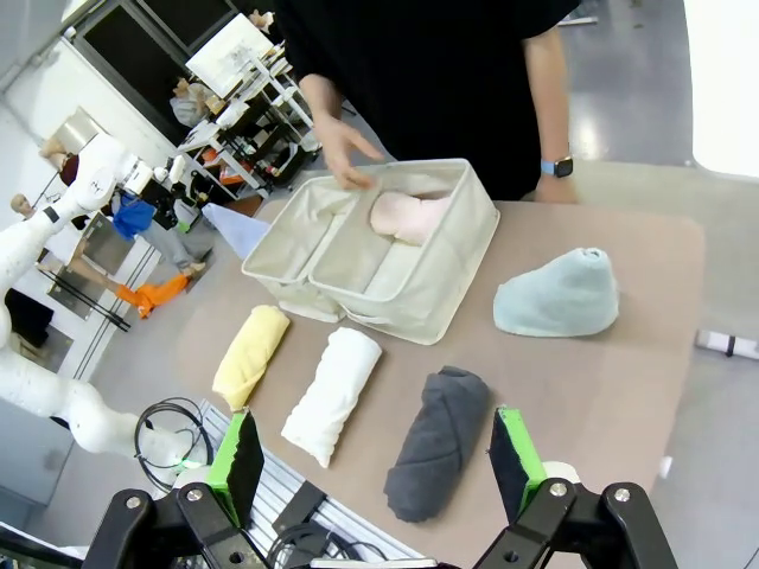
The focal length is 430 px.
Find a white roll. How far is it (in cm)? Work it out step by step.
Location: (351, 355)
Endpoints: (304, 450), (359, 332)
Size in pixels = √((359 − 304)² + (450 − 332)²) = 130 px
Physical size ≈ 20.8 cm
Depth = focal length × physical size ÷ size in pixels = 430 × 20.8 ÷ 130 = 68.8 cm
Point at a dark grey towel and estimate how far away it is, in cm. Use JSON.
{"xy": [441, 439], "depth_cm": 51.9}
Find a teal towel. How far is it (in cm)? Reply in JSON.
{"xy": [565, 299], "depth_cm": 47.1}
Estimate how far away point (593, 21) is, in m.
2.48
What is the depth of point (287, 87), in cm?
317.8
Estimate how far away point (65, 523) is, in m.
2.64
